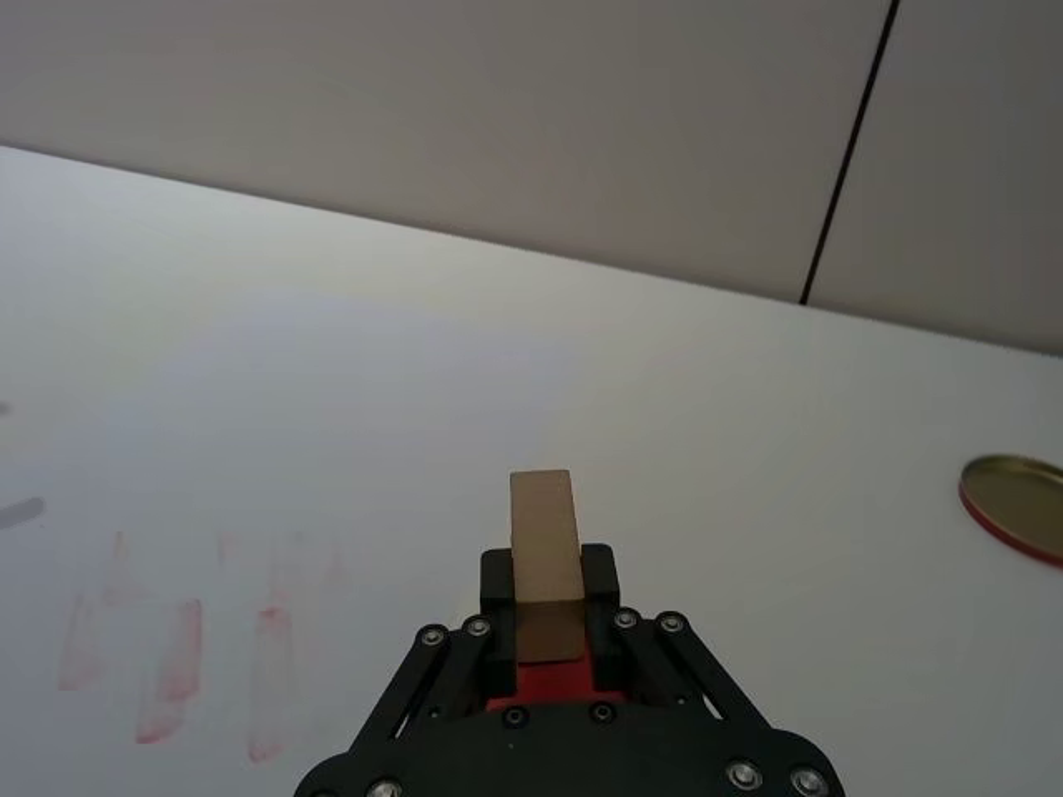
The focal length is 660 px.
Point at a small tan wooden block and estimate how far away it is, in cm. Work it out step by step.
Pixel: (548, 573)
Edge pixels: (543, 472), (552, 659)
Size in the image = sqrt((552 - 543)^2 + (659 - 472)^2) = 187 px
True size: about 4.8 cm
Depth = focal length * true size / size in the image = 660 * 4.8 / 187 = 16.9 cm
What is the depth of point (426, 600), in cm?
23.3
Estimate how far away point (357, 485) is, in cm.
27.8
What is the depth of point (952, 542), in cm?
27.1
